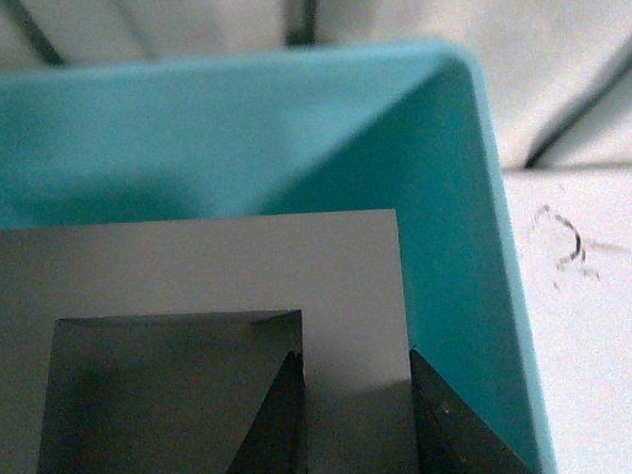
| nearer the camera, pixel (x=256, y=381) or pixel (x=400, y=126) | pixel (x=256, y=381) |
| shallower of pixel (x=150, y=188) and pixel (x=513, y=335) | pixel (x=513, y=335) |
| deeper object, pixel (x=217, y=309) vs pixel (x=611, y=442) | pixel (x=611, y=442) |
